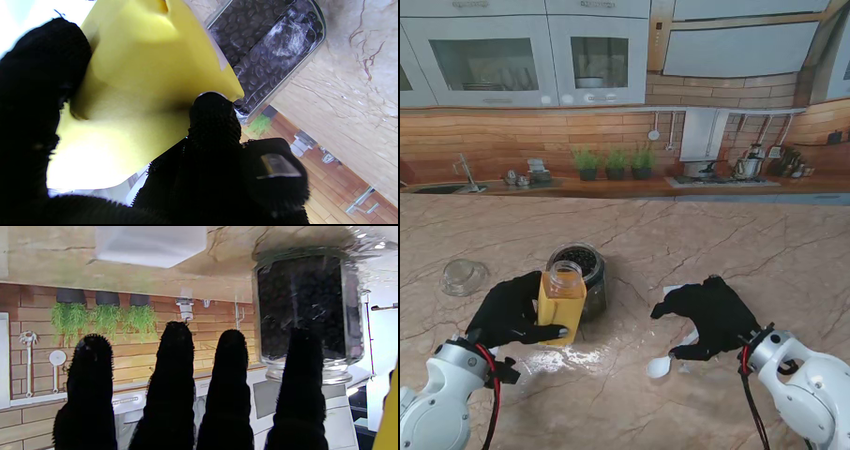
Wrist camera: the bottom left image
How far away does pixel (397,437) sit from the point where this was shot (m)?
0.224 m
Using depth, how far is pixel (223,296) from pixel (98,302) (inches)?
11.6 in
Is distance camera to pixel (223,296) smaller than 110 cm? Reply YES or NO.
YES
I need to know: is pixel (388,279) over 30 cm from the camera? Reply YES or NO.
YES
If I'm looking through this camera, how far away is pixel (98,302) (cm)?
61.4 cm
